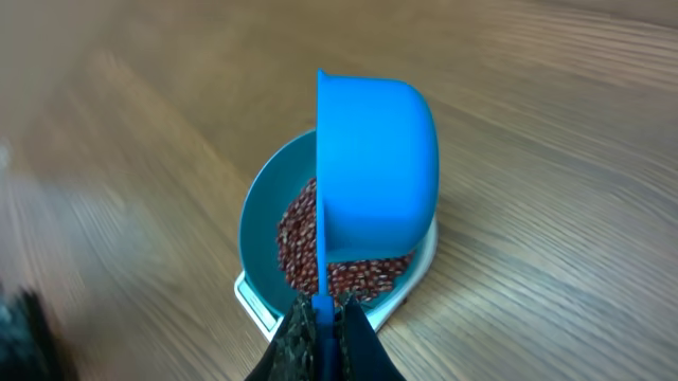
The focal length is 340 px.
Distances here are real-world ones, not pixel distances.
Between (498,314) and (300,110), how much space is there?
0.333m

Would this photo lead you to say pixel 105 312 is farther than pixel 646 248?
Yes

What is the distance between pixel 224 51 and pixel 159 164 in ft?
0.717

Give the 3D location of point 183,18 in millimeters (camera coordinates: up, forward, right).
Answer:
(336, 671, -299)

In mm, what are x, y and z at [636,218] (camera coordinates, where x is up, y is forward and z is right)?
(-24, 281, 248)

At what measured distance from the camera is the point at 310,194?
1.130 feet

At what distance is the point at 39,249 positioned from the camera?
59.2 cm

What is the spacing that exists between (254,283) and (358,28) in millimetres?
374

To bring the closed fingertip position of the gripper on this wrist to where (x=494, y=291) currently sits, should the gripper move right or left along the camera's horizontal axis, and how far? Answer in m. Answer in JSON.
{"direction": "right", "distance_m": 0.140}

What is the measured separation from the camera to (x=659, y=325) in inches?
9.97

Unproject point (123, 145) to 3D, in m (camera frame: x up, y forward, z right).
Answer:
(0.076, 0.599, -0.373)

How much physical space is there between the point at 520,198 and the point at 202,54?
554 millimetres

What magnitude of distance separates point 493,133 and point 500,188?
6.1 cm

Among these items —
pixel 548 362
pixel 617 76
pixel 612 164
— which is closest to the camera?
pixel 548 362

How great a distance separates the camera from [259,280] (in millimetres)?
290

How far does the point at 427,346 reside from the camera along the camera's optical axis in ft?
1.009

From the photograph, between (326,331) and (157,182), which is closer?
(326,331)

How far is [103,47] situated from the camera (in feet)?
2.512

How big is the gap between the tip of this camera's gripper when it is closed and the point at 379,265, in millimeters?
207

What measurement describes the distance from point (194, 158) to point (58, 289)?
302mm

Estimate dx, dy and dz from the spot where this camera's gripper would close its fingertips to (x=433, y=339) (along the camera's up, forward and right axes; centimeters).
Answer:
(-10.0, 21.3, 8.8)

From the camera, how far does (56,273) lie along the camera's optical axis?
55.0 centimetres

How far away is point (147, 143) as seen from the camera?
57.4cm

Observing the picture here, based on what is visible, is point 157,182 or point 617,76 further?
point 157,182

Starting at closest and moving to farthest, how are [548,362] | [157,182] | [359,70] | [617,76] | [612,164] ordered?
[548,362] < [612,164] < [617,76] < [359,70] < [157,182]

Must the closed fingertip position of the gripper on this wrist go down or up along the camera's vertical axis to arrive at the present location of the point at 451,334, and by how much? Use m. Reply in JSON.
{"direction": "down", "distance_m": 0.095}

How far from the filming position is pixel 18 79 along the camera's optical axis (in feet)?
2.426
